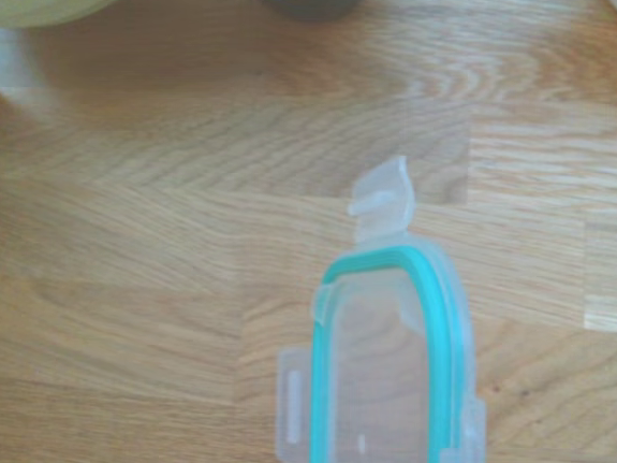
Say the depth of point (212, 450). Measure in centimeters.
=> 29.4 cm
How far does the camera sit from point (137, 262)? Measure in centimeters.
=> 32.0 cm
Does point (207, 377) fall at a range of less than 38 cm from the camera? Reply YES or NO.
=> YES
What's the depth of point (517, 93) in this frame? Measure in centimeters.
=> 30.0 cm
